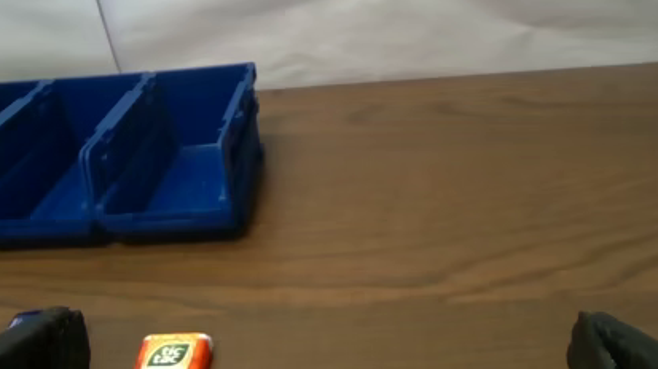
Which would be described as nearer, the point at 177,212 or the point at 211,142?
the point at 177,212

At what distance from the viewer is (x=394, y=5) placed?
539mm

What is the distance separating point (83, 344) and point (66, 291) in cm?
29.6

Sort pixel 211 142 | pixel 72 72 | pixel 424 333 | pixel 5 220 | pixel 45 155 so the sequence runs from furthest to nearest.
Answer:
pixel 72 72 → pixel 211 142 → pixel 45 155 → pixel 5 220 → pixel 424 333

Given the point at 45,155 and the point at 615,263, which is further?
the point at 45,155

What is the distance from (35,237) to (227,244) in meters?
0.139

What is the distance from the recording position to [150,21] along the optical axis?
0.559 meters

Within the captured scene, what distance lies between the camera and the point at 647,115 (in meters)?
0.491

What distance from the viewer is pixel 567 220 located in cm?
37.7

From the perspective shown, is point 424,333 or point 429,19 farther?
point 429,19

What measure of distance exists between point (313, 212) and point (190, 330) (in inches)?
5.19

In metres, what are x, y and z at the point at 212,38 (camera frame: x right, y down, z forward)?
(-0.128, -0.161, 0.567)

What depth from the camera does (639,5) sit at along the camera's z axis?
536mm

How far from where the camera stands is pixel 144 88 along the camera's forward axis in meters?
0.438

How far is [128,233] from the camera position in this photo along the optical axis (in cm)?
37.9

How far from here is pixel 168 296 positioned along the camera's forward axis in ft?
1.142

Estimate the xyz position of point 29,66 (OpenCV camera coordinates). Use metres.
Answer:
(-0.346, -0.137, 0.595)

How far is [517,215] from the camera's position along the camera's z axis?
0.385 m

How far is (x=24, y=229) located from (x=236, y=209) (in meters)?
0.153

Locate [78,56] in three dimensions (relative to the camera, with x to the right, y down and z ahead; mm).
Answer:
(-284, -146, 585)

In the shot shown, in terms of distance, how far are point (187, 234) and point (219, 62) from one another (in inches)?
10.17

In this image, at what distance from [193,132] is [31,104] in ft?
0.456

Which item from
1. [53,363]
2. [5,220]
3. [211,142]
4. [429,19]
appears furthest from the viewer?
[429,19]
